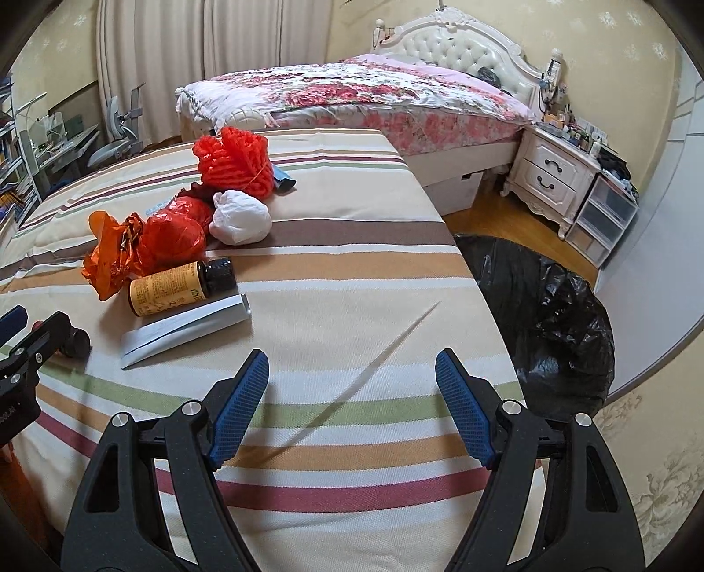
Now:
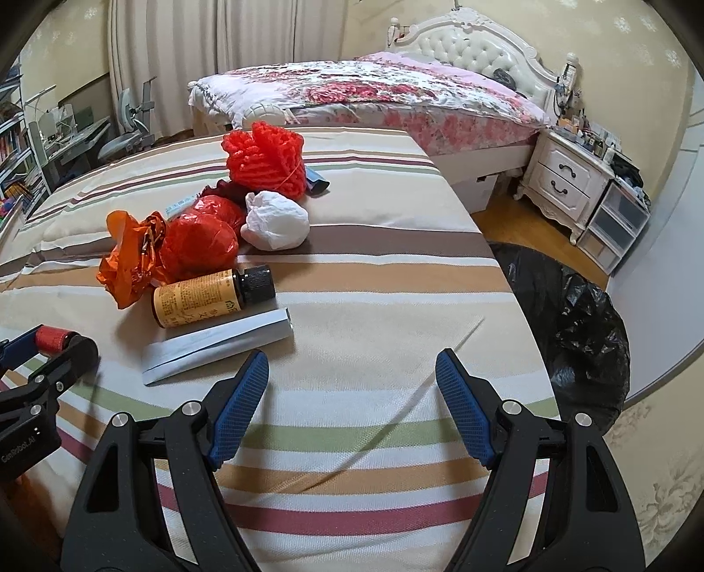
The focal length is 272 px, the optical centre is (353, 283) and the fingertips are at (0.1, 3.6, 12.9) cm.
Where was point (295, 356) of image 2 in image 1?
[251, 338]
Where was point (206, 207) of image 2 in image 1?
[178, 207]
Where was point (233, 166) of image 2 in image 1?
[203, 168]
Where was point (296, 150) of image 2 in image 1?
[260, 152]
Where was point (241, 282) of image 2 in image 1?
[205, 273]
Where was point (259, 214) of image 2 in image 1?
[223, 211]
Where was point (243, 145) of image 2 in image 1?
[212, 149]
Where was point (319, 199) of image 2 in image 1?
[286, 197]
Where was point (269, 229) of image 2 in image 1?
[231, 224]
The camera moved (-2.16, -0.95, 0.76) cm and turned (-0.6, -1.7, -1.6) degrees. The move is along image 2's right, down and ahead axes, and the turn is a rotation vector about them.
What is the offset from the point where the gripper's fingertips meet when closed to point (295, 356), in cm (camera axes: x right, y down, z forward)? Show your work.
Match in image 1: (251, 338)
Lens distortion: too large to triangulate
Depth by eye ≈ 12.8 cm
Right of the camera ≈ -2.8 cm
Down from the camera ≈ 3.6 cm
Offset = (right, down, depth) - fingertips = (-2.8, 3.6, 12.8) - (0.1, 3.6, 12.9) = (-2.9, 0.0, -0.1) cm
Between the fingers? maybe
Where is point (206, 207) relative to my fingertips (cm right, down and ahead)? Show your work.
Match in image 1: (178, 207)
Lens distortion: too large to triangulate
Depth by eye ≈ 15.5 cm
Right of the camera ≈ -9.7 cm
Down from the camera ≈ -5.0 cm
Offset = (right, down, depth) - fingertips = (-9.7, -5.0, 15.5) - (0.1, 3.6, 12.9) = (-9.8, -8.6, 2.6) cm
Between the fingers? no
